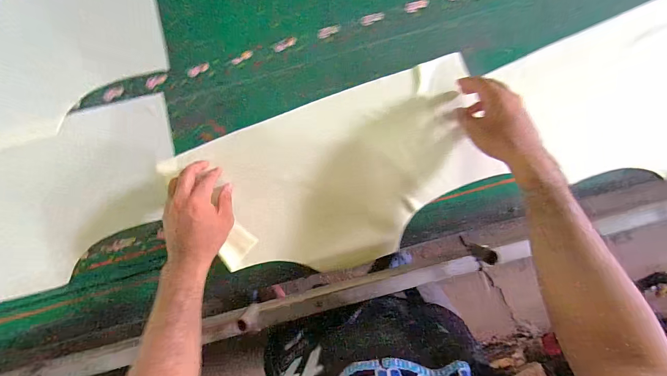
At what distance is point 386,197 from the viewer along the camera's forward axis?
514mm

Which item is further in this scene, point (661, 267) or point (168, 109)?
point (661, 267)

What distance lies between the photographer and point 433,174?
0.513 meters

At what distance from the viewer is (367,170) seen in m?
0.517

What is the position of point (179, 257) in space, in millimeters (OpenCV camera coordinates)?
(-210, 95, 440)

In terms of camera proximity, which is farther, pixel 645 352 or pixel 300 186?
pixel 300 186

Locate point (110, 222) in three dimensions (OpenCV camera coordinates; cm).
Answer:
(-37.0, 5.7, 53.3)

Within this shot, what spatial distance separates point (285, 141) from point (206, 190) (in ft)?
0.486

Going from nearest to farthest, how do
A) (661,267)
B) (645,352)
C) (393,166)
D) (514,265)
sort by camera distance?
(645,352)
(393,166)
(514,265)
(661,267)

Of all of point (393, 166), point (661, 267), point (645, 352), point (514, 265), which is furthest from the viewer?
point (661, 267)

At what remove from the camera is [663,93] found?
0.529 m

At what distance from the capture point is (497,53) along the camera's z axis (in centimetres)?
53.0

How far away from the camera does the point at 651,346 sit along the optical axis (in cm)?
31.0

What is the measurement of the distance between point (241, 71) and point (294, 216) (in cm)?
26.5

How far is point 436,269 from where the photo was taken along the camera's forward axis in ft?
1.686

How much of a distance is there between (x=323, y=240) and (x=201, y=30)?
1.330 feet

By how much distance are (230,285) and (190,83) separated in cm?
35.1

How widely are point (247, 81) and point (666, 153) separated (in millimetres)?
701

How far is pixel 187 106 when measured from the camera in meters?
0.547

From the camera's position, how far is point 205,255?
1.484 ft

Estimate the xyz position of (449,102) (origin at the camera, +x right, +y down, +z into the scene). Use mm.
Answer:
(186, -137, 513)

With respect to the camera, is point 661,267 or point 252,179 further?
point 661,267

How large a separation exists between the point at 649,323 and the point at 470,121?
0.971 ft
